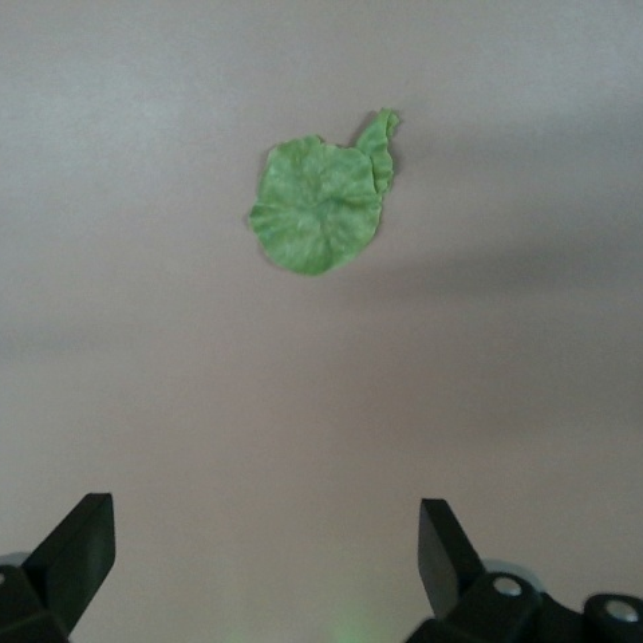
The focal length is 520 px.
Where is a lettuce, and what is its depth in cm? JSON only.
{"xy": [323, 200], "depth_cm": 42.2}
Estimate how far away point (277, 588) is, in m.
0.576
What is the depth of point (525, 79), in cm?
40.2
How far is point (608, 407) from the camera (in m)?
0.499
